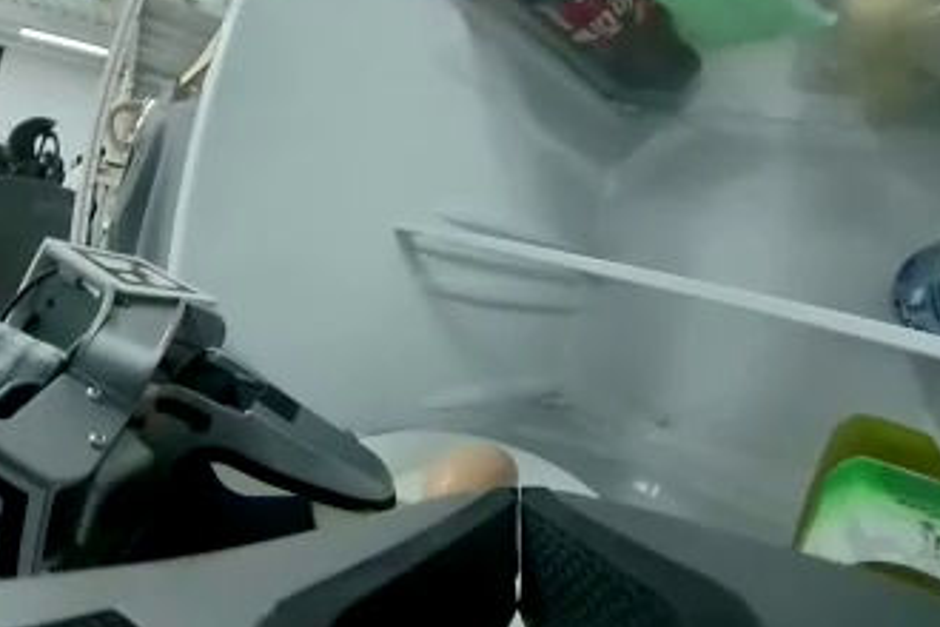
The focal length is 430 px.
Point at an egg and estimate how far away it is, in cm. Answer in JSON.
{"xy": [471, 468], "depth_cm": 19.2}
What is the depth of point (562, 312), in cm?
50.2
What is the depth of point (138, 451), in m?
0.10
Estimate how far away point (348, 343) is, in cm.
30.8
